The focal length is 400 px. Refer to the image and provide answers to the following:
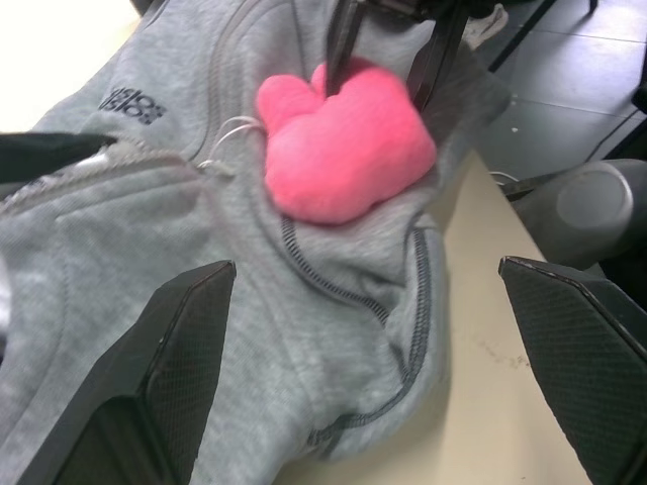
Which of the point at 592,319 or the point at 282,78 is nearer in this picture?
the point at 592,319

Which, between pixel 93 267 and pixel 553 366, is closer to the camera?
pixel 553 366

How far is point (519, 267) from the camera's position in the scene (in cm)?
9.1

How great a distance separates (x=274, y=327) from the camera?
0.559 ft

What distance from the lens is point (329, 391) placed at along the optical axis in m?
0.159

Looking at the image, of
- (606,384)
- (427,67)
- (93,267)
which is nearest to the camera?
(606,384)

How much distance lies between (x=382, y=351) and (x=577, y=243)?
321 mm

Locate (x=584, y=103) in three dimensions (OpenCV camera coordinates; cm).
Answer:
(70.5, -38.0, 106.2)

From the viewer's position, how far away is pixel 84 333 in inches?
5.18

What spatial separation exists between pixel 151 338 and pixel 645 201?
1.465ft

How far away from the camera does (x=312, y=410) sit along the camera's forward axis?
155 millimetres

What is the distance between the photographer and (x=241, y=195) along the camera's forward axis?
19.5 cm

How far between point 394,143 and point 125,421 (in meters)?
0.150

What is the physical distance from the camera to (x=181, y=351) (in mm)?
67

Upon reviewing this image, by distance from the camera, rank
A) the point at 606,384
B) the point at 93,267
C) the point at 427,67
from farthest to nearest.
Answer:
the point at 427,67 → the point at 93,267 → the point at 606,384

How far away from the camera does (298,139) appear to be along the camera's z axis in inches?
6.84

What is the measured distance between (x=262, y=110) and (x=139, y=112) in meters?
0.072

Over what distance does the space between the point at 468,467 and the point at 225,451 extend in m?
0.091

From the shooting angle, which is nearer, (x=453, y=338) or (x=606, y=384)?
(x=606, y=384)

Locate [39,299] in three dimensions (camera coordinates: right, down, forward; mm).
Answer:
(-91, 18, 126)

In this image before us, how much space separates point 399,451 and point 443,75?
17.8cm

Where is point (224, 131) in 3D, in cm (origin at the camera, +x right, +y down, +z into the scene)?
(-5.4, -6.2, 21.9)

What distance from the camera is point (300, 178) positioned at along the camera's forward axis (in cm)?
17.0
